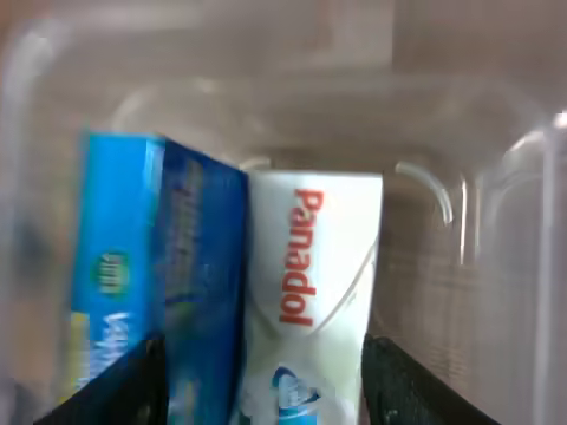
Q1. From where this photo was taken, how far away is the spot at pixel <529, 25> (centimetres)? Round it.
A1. 15 cm

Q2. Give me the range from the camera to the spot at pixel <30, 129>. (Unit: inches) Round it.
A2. 8 in

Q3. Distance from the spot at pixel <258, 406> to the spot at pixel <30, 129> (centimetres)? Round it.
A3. 19 cm

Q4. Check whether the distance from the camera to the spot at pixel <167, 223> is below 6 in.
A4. yes

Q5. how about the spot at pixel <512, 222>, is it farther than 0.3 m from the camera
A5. no

